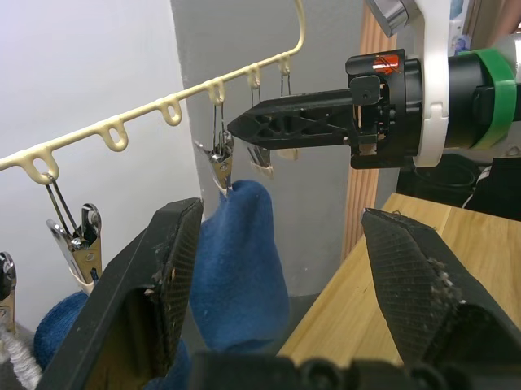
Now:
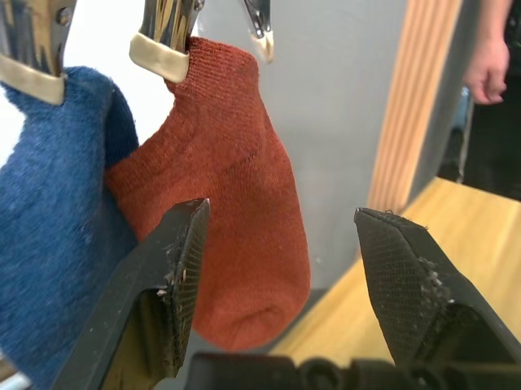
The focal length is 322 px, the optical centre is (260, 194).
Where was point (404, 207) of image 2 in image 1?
hidden
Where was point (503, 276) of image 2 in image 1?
hidden
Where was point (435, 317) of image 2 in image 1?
on the gripper
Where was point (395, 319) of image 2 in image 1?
on the gripper
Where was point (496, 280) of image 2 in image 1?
hidden
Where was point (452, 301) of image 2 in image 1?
on the gripper
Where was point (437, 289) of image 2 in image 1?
on the gripper
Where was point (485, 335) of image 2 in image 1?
on the gripper
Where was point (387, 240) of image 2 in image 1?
on the gripper
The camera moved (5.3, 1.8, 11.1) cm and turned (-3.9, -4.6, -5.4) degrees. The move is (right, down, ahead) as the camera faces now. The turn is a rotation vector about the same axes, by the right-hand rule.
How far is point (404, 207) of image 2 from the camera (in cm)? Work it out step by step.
Match in image 1: hidden, so can't triangulate
Depth by eye ≈ 42.5 cm
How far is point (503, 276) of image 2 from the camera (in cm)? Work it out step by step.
Match in image 1: hidden, so can't triangulate
Depth by eye ≈ 29.2 cm
